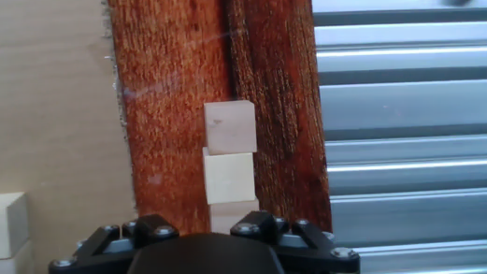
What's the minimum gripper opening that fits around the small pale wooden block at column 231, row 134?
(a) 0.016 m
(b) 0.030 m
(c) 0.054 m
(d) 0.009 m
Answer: (b) 0.030 m
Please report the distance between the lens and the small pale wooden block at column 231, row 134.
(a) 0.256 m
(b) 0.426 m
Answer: (a) 0.256 m
